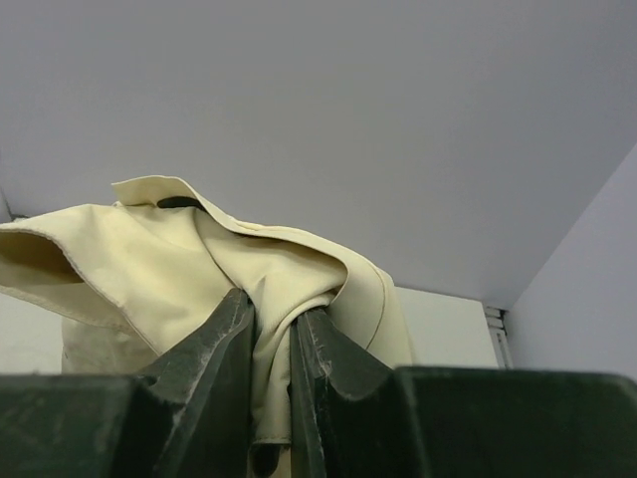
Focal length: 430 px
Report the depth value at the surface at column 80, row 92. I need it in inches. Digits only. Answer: 29.8
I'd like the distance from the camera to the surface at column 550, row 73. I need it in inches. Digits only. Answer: 26.4
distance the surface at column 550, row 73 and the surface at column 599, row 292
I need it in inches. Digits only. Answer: 14.4
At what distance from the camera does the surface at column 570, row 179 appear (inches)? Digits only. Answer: 31.5
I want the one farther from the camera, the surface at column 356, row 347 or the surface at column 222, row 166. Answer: surface at column 222, row 166
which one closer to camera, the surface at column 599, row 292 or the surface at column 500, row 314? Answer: surface at column 599, row 292
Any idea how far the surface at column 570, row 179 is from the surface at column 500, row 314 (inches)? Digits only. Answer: 14.0
